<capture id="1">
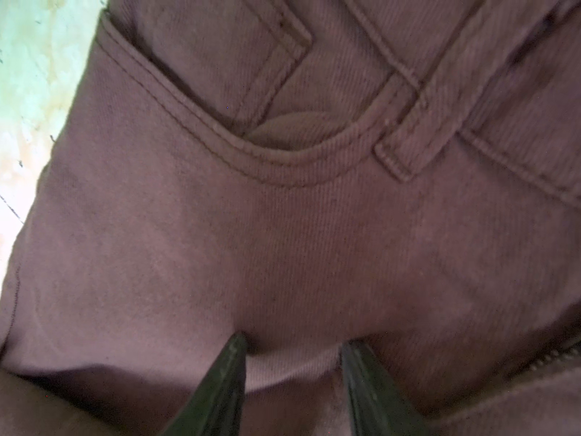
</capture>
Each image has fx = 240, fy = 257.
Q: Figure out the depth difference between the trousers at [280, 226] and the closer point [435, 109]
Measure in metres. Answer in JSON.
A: {"estimate_m": 0.022}
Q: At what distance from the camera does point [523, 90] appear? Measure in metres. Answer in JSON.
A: {"estimate_m": 0.068}
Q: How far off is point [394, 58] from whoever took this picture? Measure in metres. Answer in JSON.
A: {"estimate_m": 0.078}
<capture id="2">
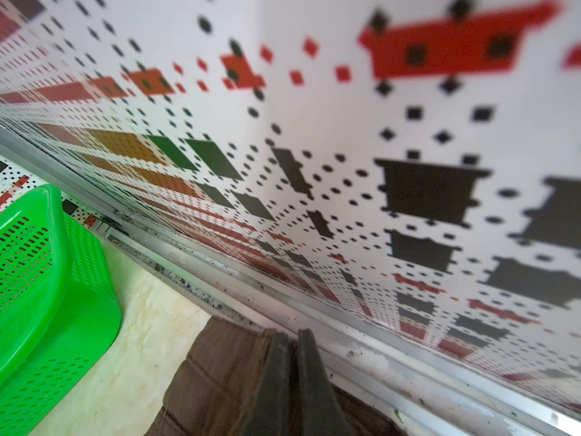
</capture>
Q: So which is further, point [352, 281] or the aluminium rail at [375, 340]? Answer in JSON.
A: {"estimate": "aluminium rail at [375, 340]"}
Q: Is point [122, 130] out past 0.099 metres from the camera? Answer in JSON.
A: {"estimate": true}
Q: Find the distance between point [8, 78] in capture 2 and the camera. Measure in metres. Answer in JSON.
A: {"estimate_m": 0.142}
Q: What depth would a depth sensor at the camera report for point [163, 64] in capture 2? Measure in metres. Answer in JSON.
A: {"estimate_m": 0.068}
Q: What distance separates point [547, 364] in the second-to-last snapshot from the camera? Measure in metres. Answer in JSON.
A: {"estimate_m": 0.076}
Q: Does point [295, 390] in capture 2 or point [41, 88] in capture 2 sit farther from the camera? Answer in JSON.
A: {"estimate": "point [41, 88] in capture 2"}
